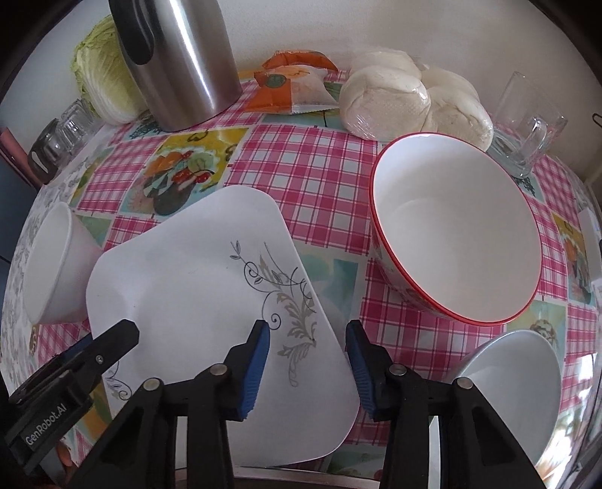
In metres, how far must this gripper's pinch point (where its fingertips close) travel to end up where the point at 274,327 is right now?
0.020

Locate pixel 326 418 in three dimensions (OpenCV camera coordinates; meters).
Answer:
(0.011, 0.077, 0.097)

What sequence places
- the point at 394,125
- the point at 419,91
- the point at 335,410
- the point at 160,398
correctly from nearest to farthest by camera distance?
1. the point at 160,398
2. the point at 335,410
3. the point at 419,91
4. the point at 394,125

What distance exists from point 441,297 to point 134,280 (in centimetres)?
21.8

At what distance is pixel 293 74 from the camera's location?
175 mm

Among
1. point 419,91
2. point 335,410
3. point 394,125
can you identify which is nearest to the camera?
point 335,410

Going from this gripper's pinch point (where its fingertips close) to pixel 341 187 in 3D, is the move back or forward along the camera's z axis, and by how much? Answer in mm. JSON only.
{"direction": "forward", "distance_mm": 42}

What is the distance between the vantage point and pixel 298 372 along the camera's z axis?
4.58 inches

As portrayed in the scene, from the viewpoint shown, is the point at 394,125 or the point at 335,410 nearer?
the point at 335,410

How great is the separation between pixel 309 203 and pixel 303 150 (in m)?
0.058

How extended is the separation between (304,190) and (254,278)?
0.080 meters

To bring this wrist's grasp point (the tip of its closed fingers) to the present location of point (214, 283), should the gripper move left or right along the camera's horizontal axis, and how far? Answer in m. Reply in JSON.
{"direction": "left", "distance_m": 0.060}

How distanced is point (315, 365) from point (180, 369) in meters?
0.092

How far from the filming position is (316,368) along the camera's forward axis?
0.365 feet

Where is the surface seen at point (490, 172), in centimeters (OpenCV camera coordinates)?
(12.0, -6.0, 10.5)

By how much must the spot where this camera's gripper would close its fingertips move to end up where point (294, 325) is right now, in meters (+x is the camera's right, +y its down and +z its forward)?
(-0.007, -0.003, -0.005)

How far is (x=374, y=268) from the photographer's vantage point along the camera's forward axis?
149 mm

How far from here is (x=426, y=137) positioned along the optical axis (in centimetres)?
10.9

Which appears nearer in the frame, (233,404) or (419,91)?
(233,404)

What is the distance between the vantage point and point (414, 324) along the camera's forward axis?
0.444 feet

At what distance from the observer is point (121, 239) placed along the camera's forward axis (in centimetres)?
16.9

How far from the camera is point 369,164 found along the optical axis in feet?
0.578

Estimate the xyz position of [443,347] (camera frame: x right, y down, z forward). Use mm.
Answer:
(93, 55, 128)

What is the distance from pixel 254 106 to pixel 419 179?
0.550 feet

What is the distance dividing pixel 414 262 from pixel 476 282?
0.050 m

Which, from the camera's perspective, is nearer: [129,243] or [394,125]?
[129,243]

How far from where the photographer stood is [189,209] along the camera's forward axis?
0.139 meters
